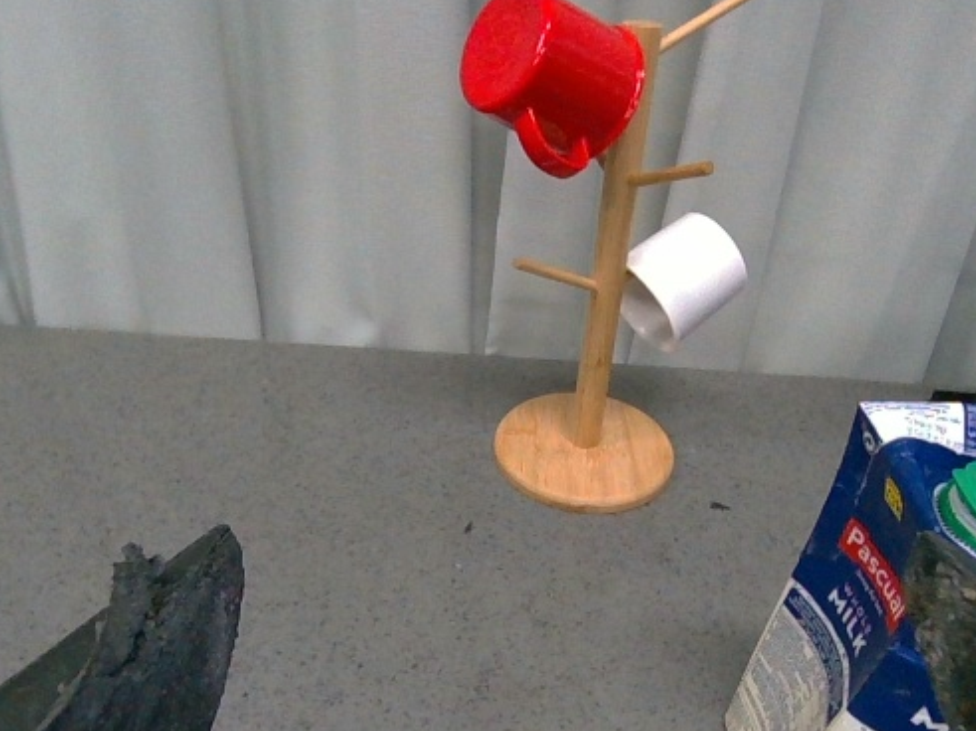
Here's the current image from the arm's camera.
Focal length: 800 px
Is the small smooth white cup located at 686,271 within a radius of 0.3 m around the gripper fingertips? No.
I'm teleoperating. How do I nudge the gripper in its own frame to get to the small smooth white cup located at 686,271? Right: 0.111 m; down: 0.105 m; forward: 0.394 m.
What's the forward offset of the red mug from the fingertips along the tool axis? 0.327 m.
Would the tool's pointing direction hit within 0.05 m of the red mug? Yes.
